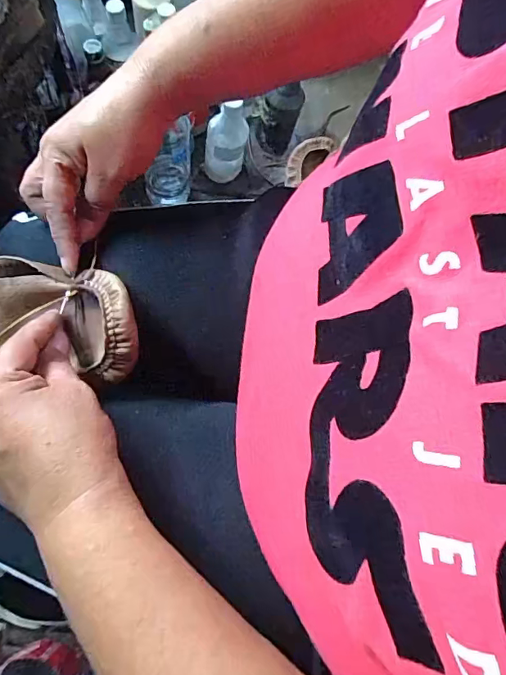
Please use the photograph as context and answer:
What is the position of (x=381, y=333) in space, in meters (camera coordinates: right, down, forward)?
(0.045, -0.002, 0.173)

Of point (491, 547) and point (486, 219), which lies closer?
point (491, 547)

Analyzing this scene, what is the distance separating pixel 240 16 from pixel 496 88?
0.184 meters

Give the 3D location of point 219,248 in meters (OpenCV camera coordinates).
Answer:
(-0.025, -0.063, 0.324)

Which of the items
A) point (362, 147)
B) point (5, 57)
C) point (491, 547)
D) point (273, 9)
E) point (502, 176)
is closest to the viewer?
point (491, 547)

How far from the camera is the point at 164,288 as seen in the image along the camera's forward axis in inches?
12.43

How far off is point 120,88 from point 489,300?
0.800 ft

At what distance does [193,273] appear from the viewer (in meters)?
0.319

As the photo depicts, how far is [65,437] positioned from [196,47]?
0.773 ft

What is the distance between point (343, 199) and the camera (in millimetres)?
200

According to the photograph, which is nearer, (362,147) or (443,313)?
(443,313)

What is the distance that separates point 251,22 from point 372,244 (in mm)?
179

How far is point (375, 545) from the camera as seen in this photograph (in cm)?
14.6

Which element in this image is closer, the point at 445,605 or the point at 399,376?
the point at 445,605

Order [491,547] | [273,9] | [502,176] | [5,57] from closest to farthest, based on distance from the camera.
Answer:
[491,547] → [502,176] → [273,9] → [5,57]

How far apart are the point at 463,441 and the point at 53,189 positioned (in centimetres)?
27.0

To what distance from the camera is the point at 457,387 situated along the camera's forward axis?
0.135m

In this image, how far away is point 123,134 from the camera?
11.01 inches

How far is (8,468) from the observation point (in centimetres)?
23.0

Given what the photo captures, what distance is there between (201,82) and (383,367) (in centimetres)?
22.0

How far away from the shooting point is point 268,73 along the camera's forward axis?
29.4cm

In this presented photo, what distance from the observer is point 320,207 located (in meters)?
0.221

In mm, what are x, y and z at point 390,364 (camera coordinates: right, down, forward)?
(45, 8, 162)
